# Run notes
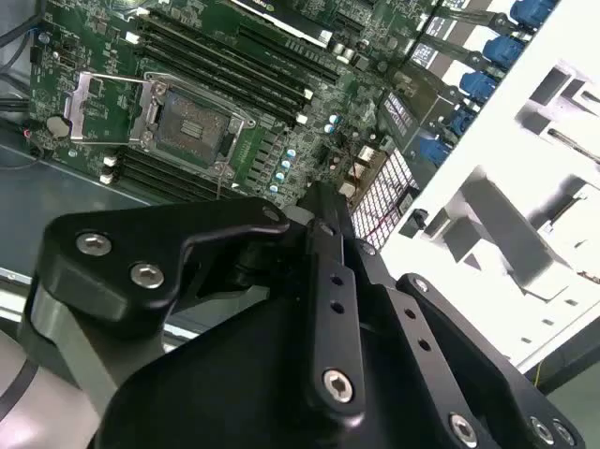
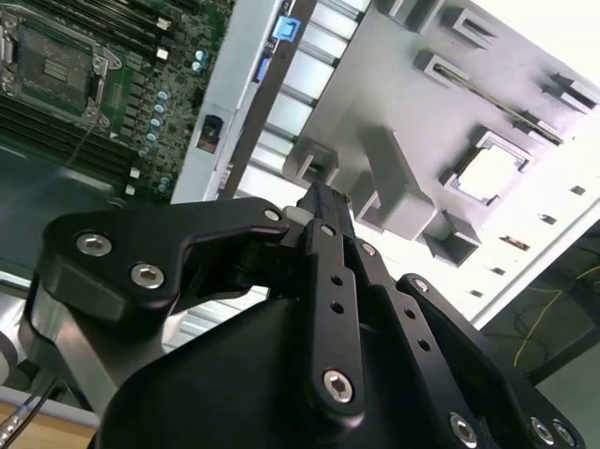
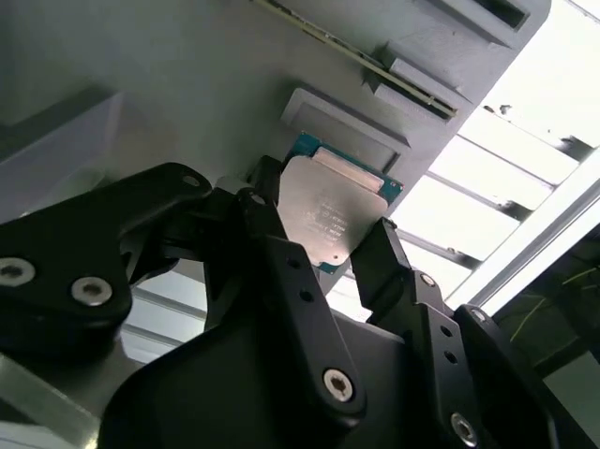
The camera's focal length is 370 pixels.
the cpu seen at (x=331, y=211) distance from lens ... 14.2 cm
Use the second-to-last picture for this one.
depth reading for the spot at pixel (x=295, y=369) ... 6.9 cm
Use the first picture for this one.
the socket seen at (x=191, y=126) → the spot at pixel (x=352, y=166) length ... 15.2 cm
